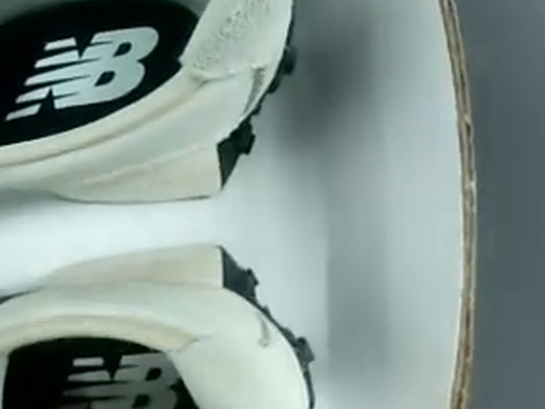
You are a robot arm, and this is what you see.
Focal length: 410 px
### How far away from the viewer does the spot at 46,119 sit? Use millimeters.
128 millimeters

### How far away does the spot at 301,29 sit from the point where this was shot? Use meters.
0.198 meters

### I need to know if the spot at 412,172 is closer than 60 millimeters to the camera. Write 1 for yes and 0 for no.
0

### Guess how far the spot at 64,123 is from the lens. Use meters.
0.129 meters

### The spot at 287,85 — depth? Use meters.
0.190 meters

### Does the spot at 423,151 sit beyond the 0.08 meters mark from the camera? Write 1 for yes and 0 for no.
1

